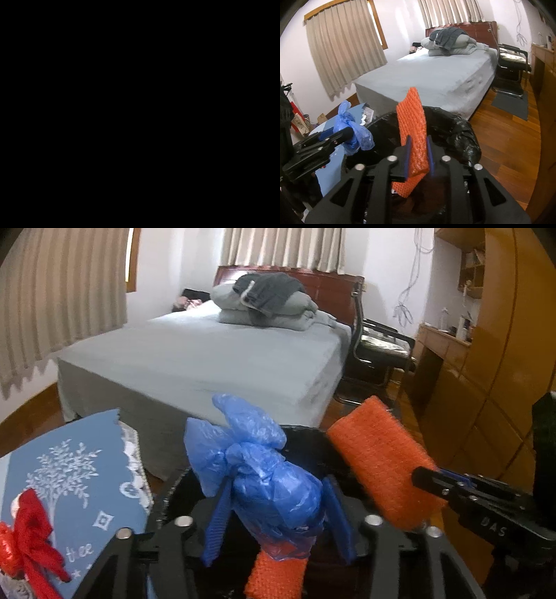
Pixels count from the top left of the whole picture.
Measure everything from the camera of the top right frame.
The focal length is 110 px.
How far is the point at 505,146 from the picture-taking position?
1.886ft

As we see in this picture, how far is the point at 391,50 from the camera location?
2260mm

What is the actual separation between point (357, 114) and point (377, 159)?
256mm

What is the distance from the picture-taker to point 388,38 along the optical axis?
2077mm

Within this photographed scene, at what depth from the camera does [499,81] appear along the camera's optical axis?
1.23 meters

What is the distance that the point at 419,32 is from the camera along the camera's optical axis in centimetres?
231.7

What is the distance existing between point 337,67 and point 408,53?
1916 millimetres

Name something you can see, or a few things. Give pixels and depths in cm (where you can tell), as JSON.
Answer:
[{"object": "orange foam net", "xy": [412, 124]}, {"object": "black-lined trash bin", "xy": [461, 127], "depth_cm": 20.9}]

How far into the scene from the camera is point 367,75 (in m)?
1.38

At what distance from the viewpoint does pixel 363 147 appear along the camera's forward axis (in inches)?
5.91

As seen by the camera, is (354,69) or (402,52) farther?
(402,52)

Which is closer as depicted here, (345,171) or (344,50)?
(345,171)

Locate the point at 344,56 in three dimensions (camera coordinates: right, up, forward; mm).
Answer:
(-1501, 1138, 1499)

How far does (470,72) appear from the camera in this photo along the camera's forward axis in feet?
2.13

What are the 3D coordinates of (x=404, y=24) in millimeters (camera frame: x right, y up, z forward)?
(-388, 2479, 2159)

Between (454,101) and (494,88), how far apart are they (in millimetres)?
1059

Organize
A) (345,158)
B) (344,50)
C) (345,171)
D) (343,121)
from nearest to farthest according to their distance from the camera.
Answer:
(343,121)
(345,171)
(345,158)
(344,50)

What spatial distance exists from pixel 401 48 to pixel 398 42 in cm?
18.8
